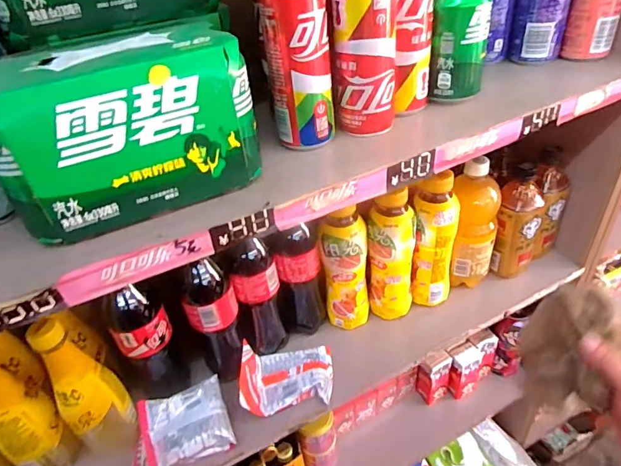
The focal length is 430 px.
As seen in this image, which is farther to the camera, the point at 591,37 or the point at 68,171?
the point at 591,37

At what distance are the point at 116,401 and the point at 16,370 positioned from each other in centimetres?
12.1

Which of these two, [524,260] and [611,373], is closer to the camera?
[611,373]

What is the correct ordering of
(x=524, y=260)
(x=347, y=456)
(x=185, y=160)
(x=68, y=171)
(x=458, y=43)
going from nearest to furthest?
(x=68, y=171)
(x=185, y=160)
(x=458, y=43)
(x=524, y=260)
(x=347, y=456)

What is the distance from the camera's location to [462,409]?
867 millimetres

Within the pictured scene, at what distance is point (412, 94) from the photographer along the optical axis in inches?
17.52

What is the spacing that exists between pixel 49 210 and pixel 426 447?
0.809 m

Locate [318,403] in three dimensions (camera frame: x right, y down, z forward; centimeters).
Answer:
(1.0, 21.6, 54.4)

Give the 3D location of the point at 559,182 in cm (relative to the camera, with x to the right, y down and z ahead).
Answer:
(37.1, -7.6, 64.5)

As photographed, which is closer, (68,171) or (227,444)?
(68,171)

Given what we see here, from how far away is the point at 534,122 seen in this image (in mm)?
449

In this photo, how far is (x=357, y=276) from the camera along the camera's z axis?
0.585m

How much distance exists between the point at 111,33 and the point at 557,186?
2.021 ft

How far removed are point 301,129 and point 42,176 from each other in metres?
0.214

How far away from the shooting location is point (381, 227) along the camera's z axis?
1.795 ft

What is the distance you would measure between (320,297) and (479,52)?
369 mm

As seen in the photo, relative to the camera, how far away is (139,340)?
47.5cm

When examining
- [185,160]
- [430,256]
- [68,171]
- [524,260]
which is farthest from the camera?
[524,260]

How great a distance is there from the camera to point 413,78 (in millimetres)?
437

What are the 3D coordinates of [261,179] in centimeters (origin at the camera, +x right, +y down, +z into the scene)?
(-4.4, -4.8, 38.7)

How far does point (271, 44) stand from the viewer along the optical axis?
368 millimetres

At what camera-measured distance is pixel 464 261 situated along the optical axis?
2.108ft

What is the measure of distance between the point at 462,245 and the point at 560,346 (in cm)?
23.2
